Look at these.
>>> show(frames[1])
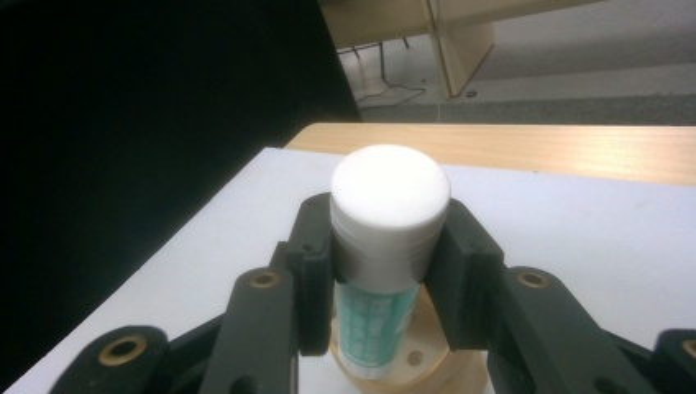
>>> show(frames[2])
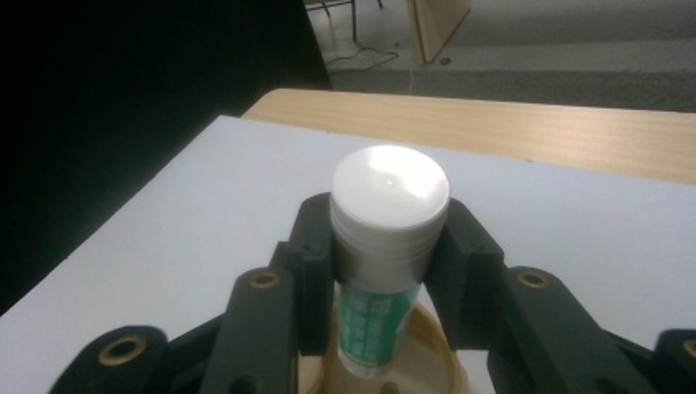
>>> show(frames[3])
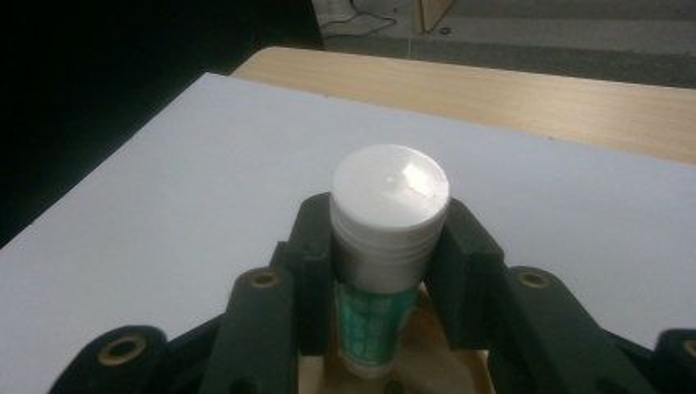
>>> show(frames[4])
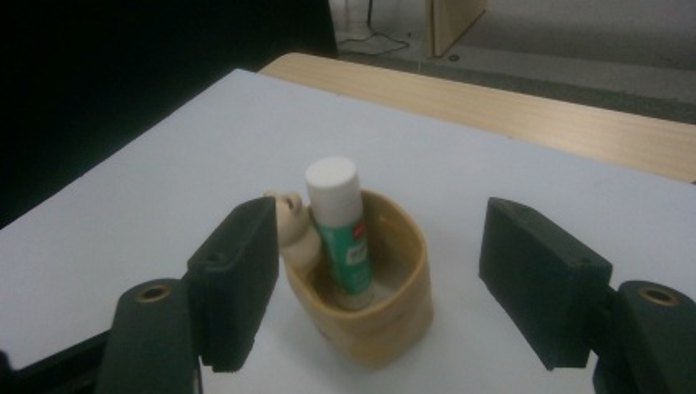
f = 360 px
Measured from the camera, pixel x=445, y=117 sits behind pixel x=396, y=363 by 174 mm.
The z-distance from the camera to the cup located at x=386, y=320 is 163 mm.
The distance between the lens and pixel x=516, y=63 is 1602 mm.
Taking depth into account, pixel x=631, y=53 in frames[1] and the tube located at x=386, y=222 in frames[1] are 2001 mm apart.
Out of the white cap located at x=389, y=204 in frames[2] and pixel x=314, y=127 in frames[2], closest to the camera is the white cap located at x=389, y=204 in frames[2].
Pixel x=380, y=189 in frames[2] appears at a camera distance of 82 mm.
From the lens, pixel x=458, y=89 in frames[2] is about 1520 mm away.
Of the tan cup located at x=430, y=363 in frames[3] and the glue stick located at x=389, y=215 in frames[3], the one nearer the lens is the glue stick.
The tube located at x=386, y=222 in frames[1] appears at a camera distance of 75 mm.
